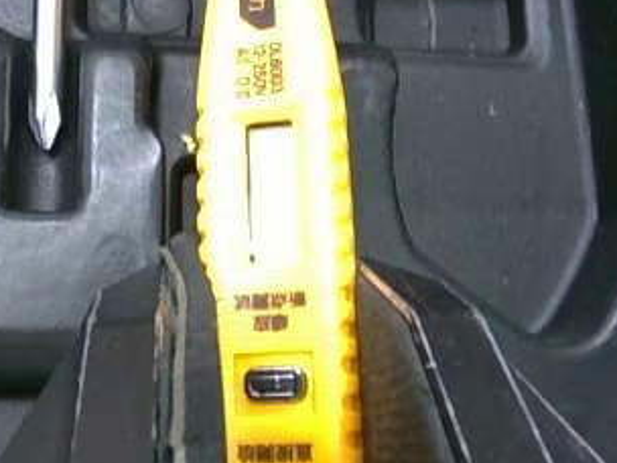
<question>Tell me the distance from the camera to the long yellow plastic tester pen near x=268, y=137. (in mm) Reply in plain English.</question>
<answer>From the lens, the long yellow plastic tester pen near x=268, y=137 is about 100 millimetres away.</answer>
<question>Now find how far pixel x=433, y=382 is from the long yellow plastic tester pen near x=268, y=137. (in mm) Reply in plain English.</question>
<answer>The distance of the long yellow plastic tester pen near x=268, y=137 from pixel x=433, y=382 is about 42 millimetres.</answer>
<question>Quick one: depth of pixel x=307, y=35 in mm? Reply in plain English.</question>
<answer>The estimated depth of pixel x=307, y=35 from the camera is 102 millimetres.</answer>
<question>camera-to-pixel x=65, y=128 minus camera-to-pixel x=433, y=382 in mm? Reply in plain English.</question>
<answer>The front-to-back separation from pixel x=433, y=382 back to pixel x=65, y=128 is 38 millimetres.</answer>
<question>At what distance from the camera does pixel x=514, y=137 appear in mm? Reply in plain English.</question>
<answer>In this image, the depth of pixel x=514, y=137 is roughly 131 millimetres.</answer>
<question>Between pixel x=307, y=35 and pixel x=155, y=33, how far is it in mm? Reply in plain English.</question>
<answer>As the crow flies, pixel x=155, y=33 to pixel x=307, y=35 is 30 millimetres.</answer>
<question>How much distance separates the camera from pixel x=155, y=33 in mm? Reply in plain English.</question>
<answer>The distance between the lens and pixel x=155, y=33 is 120 millimetres.</answer>
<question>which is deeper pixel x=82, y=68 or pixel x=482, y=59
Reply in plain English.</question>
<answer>Between pixel x=82, y=68 and pixel x=482, y=59, the object deeper in the scene is pixel x=482, y=59.</answer>
